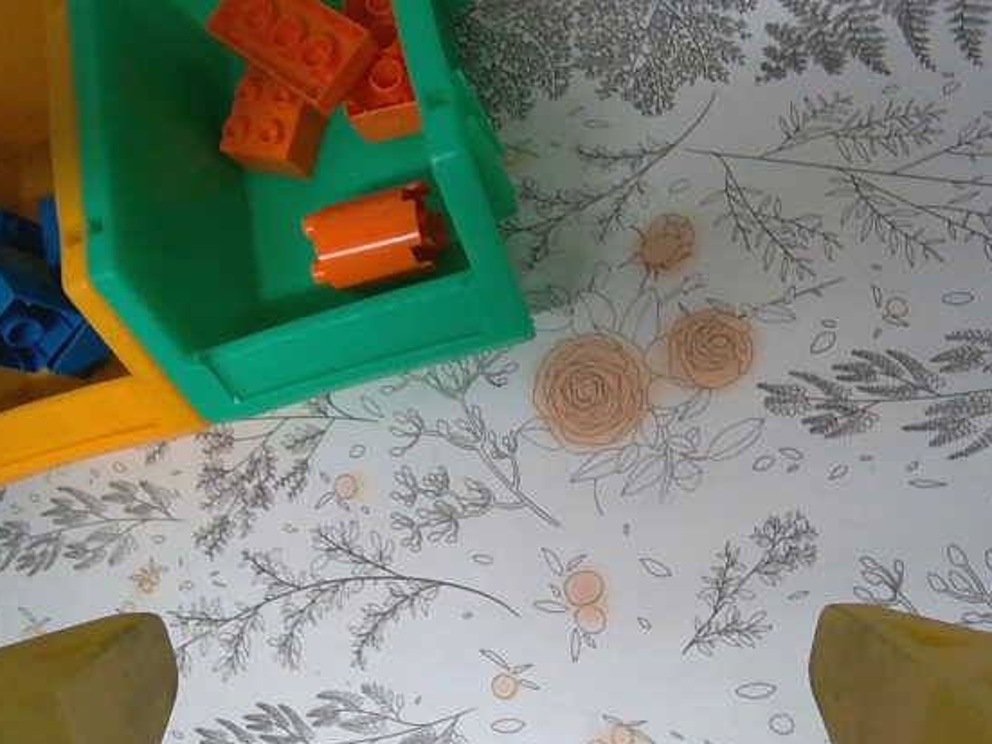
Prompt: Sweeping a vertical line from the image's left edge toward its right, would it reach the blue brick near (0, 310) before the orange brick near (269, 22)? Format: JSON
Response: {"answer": "yes"}

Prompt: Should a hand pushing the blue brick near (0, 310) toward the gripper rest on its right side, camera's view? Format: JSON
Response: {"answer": "no"}

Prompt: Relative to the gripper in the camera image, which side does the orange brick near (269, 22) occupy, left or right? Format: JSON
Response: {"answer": "left"}

